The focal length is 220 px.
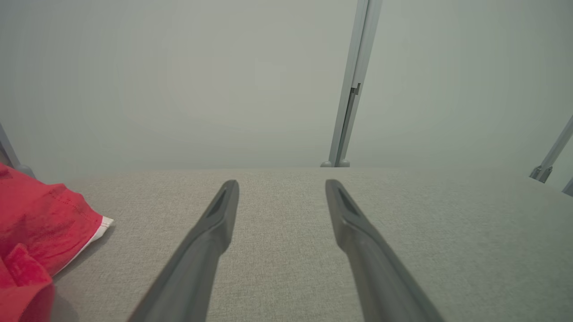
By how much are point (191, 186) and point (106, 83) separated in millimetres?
446

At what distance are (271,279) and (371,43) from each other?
67.9 centimetres

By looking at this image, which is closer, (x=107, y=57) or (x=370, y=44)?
(x=107, y=57)

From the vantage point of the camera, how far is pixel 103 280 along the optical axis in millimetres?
204

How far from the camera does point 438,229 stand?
297 mm

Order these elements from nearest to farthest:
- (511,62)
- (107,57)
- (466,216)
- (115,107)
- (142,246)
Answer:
1. (142,246)
2. (466,216)
3. (107,57)
4. (115,107)
5. (511,62)

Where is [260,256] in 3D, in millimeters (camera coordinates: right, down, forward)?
(-30, 95, 241)

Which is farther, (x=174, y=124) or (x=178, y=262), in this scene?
(x=174, y=124)

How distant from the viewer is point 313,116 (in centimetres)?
69.7

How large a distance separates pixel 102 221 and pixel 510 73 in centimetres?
115.8

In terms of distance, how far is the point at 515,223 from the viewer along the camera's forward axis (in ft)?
1.07

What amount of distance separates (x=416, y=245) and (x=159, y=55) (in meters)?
0.68

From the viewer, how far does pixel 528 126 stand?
2.761 feet

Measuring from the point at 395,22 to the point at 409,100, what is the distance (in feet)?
0.80

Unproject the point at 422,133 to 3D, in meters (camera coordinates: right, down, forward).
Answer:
(0.491, -0.131, 0.797)

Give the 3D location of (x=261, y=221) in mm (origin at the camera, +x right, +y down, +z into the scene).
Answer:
(-35, 68, 290)

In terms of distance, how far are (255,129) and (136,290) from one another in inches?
21.49

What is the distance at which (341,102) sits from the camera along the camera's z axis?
695 millimetres

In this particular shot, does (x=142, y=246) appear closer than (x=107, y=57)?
Yes

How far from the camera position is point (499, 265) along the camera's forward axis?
250mm

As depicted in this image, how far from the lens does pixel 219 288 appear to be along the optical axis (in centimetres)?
20.4

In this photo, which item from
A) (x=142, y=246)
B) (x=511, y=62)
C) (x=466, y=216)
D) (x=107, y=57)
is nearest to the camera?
(x=142, y=246)

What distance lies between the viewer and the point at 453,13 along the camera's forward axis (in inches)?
24.06
